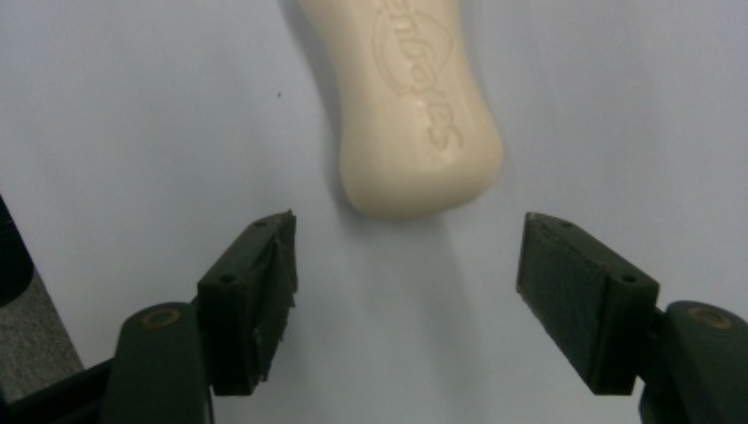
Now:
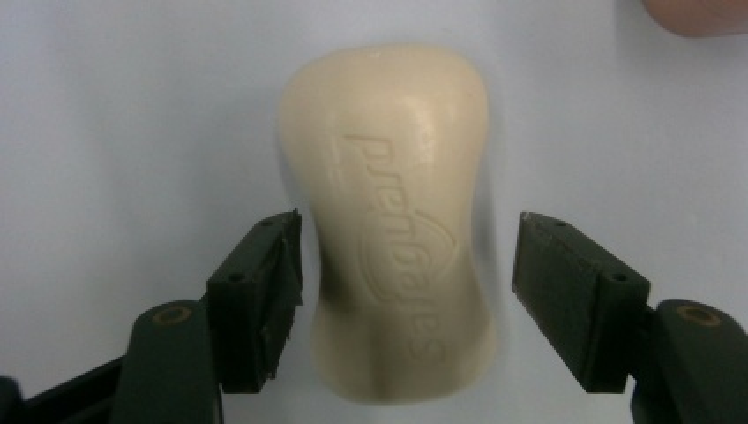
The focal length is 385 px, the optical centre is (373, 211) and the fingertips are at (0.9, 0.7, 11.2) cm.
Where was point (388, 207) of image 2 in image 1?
[392, 10]
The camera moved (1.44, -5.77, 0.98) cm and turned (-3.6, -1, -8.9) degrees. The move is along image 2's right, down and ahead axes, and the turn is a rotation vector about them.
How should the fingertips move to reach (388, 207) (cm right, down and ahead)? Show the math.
Match in image 1: (392, 10)
Lens distortion: small
Without the rotation = (392, 10) rotated by (3.6, 1, 8.9) degrees = (433, -16)
Shift in y = -16 - 207 = -223 px
Pixels from centre = -16 - 211 = -227 px
Depth = (focal length * move down - pixels from centre * move ahead) / shift = (385 * (-5.77) - (-227) * 0.98) / (-223) = (-2221.45 - (-222.46)) / (-223) = -1998.99 / (-223) = 9.0 cm
Right of the camera = (x - centre x) * depth / focal length = (388 - 373) * 9.0 / 385 = 0.4 cm
Down from the camera = (y - centre y) * depth / focal length = (207 - 211) * 9.0 / 385 = -0.1 cm
Offset = (right, down, depth) - fingertips = (0.4, -0.1, 9.0) - (0.9, 0.7, 11.2) = (-0.5, -0.8, -2.2) cm
Would the fingertips close on that exact spot? maybe
